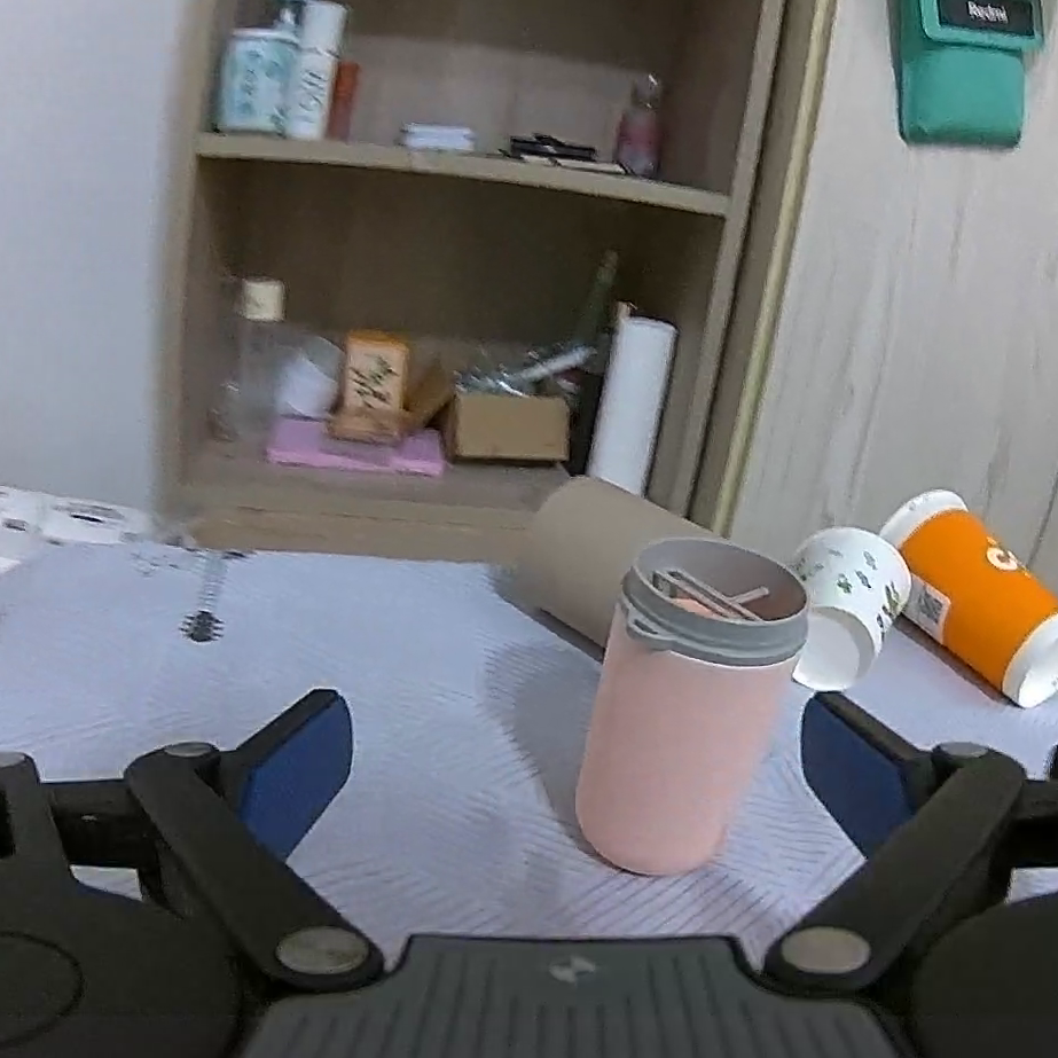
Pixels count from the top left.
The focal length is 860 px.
If a second camera were placed far out along the first camera's view direction, facing back at it, which object would it see as closer, the pink cup seen at [678, 711] or the orange paper cup seen at [982, 600]? -> The orange paper cup
When rendering a z-buffer whose values increase with distance from the camera, which has the smaller value, the orange paper cup seen at [982, 600] or the pink cup seen at [678, 711]? -> The pink cup
If the left half of the photo were blacked out, could you still see the orange paper cup seen at [982, 600]? -> Yes
In the camera's view, should the gripper head right or left to get from the orange paper cup seen at [982, 600] to the pink cup seen at [678, 711]? -> Left
To crop this photo so the white patterned paper cup seen at [849, 603] is cut out but the pink cup seen at [678, 711] stays in, which side should be trimmed: left or right? -> Right
Would turning the camera left reduce the error in centring the white patterned paper cup seen at [849, 603]? -> No
